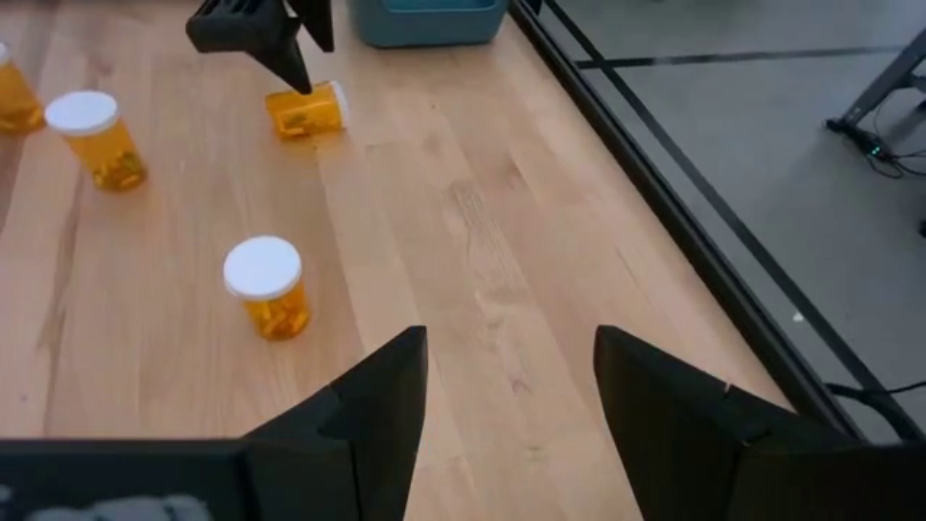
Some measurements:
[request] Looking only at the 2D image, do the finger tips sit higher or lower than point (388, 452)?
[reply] The finger tips are higher in the 2D image.
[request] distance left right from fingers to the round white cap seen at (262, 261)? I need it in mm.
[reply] About 136 millimeters to the left.
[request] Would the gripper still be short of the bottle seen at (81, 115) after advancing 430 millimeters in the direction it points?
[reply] no
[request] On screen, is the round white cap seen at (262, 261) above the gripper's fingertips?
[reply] Yes.
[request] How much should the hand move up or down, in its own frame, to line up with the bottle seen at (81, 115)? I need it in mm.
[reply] Move the gripper 38 millimeters up.
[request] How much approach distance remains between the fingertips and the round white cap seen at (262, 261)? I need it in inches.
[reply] Around 6.8 inches forward.
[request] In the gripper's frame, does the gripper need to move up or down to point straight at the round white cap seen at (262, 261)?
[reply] Go down.
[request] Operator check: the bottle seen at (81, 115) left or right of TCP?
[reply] Pretty sure it's left.
